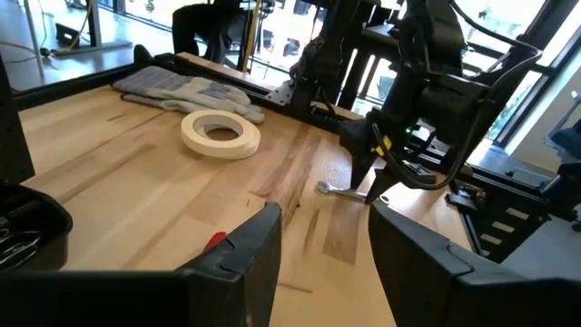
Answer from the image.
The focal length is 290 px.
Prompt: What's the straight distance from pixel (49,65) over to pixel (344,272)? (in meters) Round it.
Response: Approximately 2.96 m.

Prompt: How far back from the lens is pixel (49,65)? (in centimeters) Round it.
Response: Roughly 232 cm from the viewpoint.

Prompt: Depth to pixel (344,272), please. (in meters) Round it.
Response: It's roughly 0.36 m from the lens.

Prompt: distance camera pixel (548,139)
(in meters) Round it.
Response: Pixel (548,139) sits about 2.09 m away.

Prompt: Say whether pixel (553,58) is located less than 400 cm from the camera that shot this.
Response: yes

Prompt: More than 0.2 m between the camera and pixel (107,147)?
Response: yes

